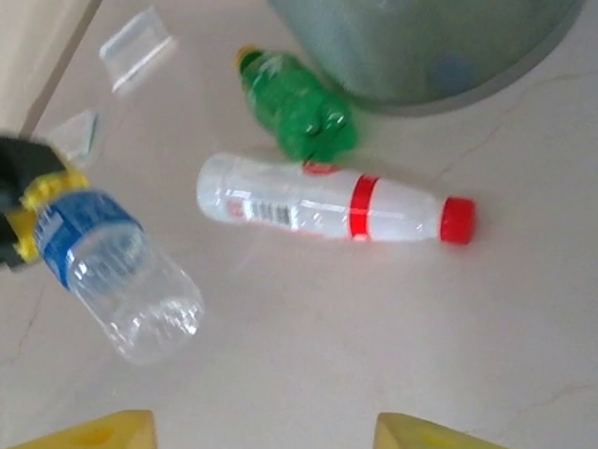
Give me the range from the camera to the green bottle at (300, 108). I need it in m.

0.406 metres

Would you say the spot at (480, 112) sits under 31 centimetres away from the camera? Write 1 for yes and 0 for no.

0

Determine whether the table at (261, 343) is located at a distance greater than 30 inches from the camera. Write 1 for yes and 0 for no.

0

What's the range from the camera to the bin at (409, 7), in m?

0.307 metres

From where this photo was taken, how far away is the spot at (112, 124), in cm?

62.9 centimetres

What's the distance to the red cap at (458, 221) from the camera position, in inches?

13.2 inches

